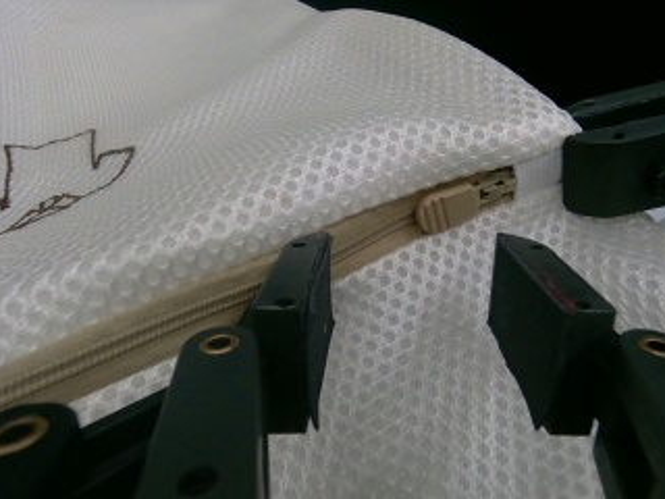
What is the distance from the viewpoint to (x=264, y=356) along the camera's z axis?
7.6cm

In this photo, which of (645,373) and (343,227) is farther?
(343,227)

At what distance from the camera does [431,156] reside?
121 mm

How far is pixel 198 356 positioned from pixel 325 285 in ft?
0.107

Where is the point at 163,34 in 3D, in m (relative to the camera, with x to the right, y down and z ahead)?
(-0.103, -0.132, 0.284)

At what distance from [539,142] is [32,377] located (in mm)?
139

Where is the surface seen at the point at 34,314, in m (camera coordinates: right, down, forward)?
(-0.062, 0.014, 0.099)

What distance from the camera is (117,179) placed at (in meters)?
0.181

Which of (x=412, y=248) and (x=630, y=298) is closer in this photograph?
(x=630, y=298)

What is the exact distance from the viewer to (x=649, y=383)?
5.7 centimetres

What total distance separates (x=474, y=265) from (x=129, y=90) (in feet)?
0.666

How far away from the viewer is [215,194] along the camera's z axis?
0.126 m

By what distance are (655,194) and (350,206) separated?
0.083 m

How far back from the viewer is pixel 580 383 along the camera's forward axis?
0.229 ft

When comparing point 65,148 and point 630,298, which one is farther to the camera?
point 65,148

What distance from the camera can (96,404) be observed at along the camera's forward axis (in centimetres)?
10.0

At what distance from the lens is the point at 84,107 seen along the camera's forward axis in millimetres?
225
